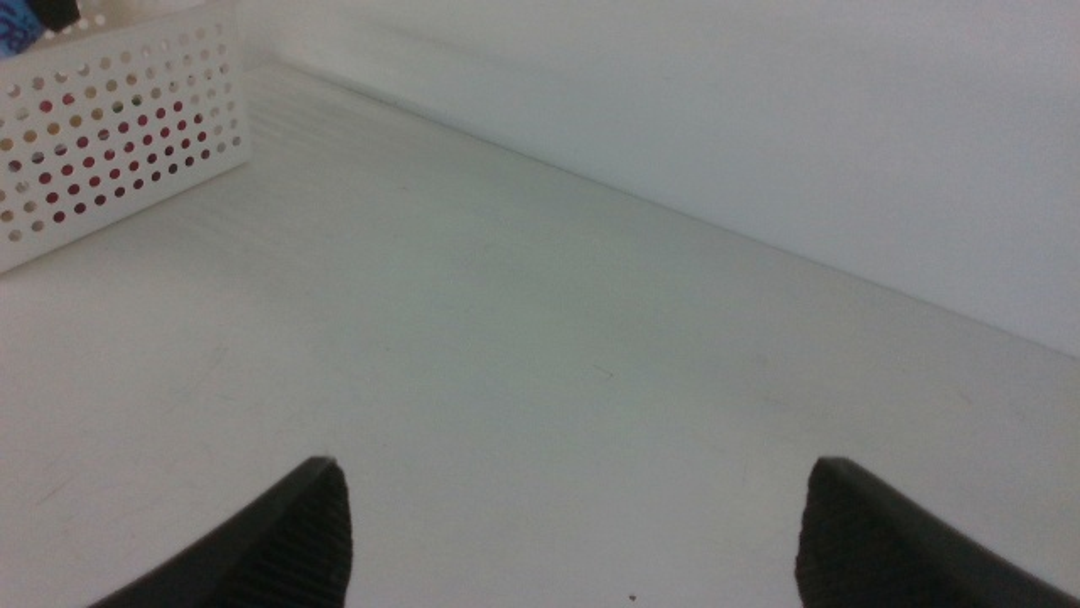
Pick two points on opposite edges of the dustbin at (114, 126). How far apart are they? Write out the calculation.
True size ≈ 14.1 cm
Edges: (84, 36), (141, 208)
Size in the image = sqrt((141 - 84)^2 + (208 - 36)^2) = 181 px
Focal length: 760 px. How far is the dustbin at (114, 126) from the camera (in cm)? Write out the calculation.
Depth = focal length * true size / size in the image = 760 * 14.1 / 181 = 59.2 cm
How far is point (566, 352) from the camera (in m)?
0.532
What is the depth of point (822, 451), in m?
0.472
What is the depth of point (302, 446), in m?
0.455
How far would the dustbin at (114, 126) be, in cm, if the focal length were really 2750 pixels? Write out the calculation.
Depth = focal length * true size / size in the image = 2750 * 14.1 / 181 = 214.2 cm
